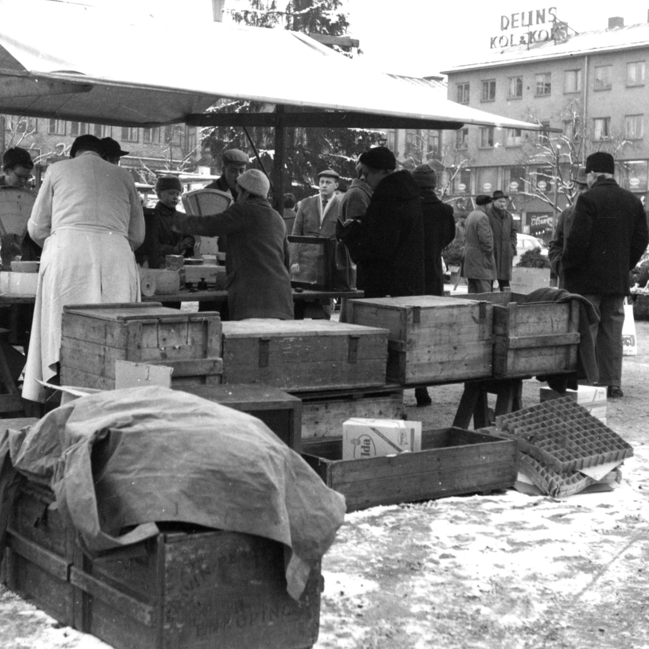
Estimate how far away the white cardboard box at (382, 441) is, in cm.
569.9
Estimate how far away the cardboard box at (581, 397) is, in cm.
659.4
